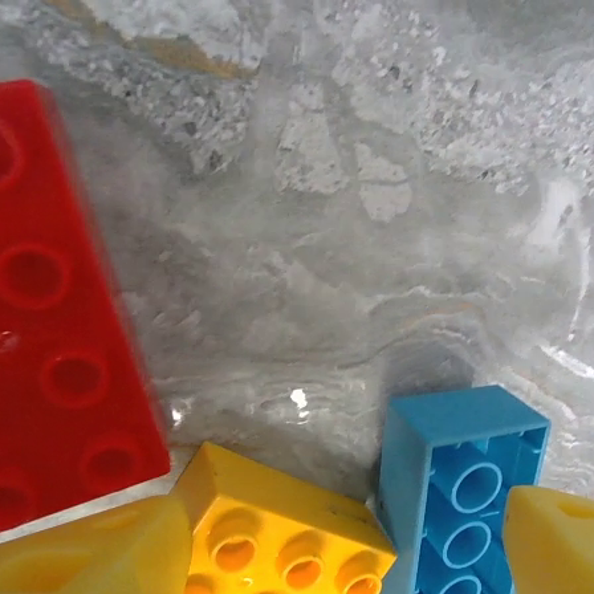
How far should you strafe to line up with the long red brick located at (27, 305) (millimetres)? Roughly is fine. -> 44 to the left
Is the gripper lined up with the upturned blue brick located at (458, 517) to within 10 millimetres? -> nope
How far in the gripper's pointing direction does the upturned blue brick located at (458, 517) lie beyond the fingertips (millimetres)? Roughly is fine. -> 14
wrist camera vertical offset from the gripper axis to the yellow brick located at (287, 557)
[millimetres] Roughly is fine. -> 17 down
Tell me the distance from the viewpoint to the yellow brick located at (287, 557). [millimetres] Roughly is fine. -> 105
